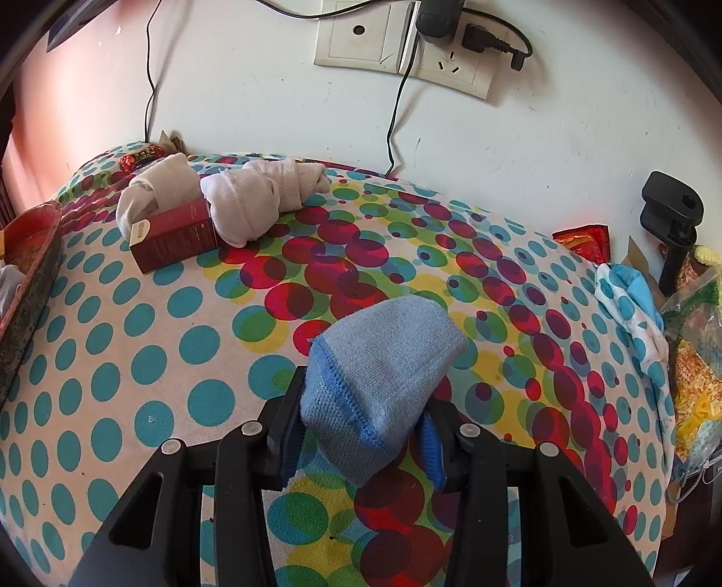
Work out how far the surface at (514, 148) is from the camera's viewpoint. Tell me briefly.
8.1 in.
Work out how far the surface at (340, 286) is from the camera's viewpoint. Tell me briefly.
6.5 in.
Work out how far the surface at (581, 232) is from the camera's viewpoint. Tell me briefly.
9.0 in.
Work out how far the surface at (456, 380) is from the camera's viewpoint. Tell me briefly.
5.3 in.
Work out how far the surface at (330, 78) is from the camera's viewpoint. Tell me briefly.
7.9 in.
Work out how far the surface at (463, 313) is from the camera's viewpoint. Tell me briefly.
6.5 in.
